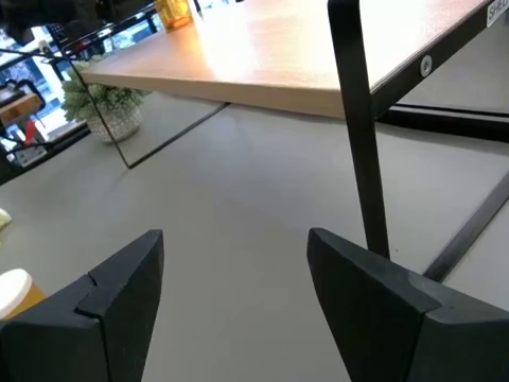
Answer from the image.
The forward distance from the fingertips along the approach axis to the yellowish bottle at pixel column 181, row 17 is 37.3 centimetres.
Horizontally, the yellowish bottle at pixel column 181, row 17 is offset from the gripper to the left.
For pointing at the yellowish bottle at pixel column 181, row 17, the required shift in the wrist image is up.
